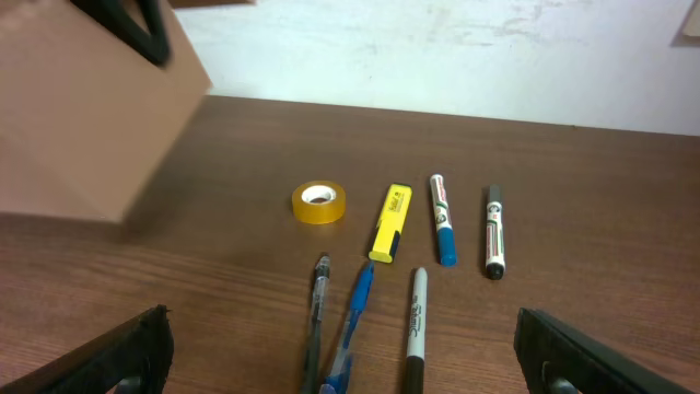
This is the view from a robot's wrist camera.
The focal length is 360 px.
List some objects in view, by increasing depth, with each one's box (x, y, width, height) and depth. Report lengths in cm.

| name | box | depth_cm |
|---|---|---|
| black and white marker | [404, 268, 24, 126] | 23.2 |
| blue pen | [319, 262, 55, 132] | 25.5 |
| black pen | [300, 254, 30, 140] | 30.9 |
| black and white marker | [486, 185, 19, 95] | 33.0 |
| blue and white marker | [430, 174, 27, 93] | 34.1 |
| yellow box | [369, 184, 43, 79] | 36.4 |
| yellow tape roll | [292, 181, 54, 43] | 38.4 |

